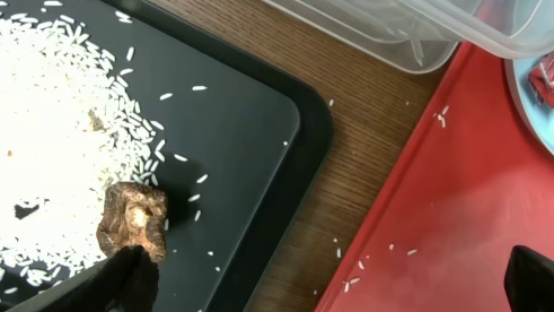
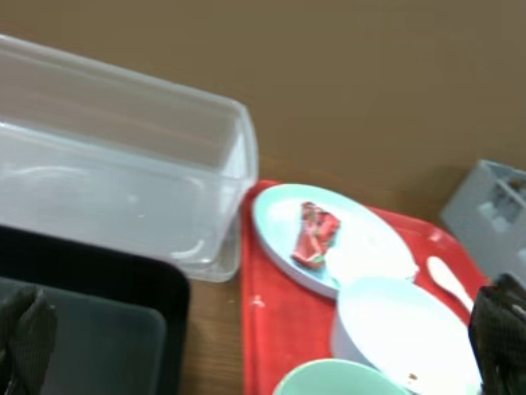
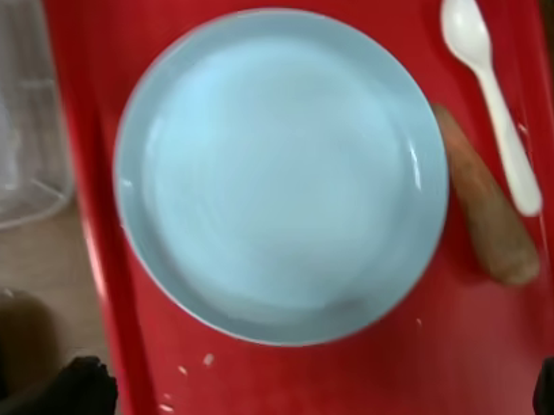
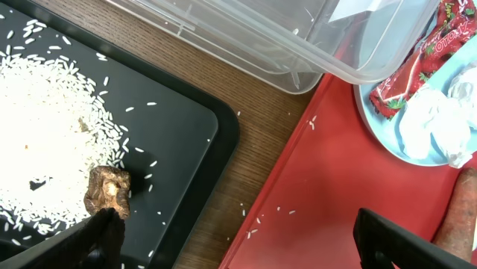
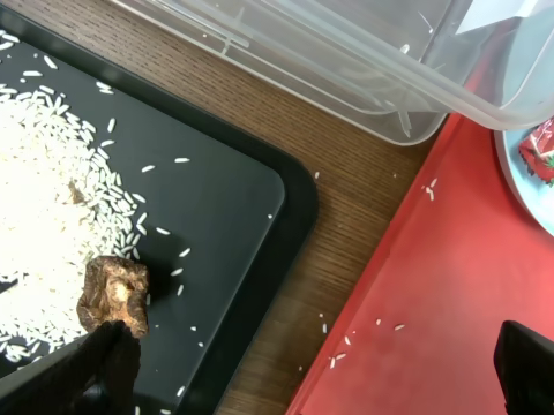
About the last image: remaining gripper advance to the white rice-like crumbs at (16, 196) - 0.090 m
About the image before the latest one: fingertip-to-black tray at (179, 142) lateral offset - 0.049 m to the left
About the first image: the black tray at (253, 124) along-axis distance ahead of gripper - 0.111 m
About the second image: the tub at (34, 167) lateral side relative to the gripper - left
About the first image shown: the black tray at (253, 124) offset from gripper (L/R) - 0.042 m to the left
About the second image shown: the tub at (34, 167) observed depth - 0.319 m
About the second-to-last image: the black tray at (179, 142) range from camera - 0.200 m
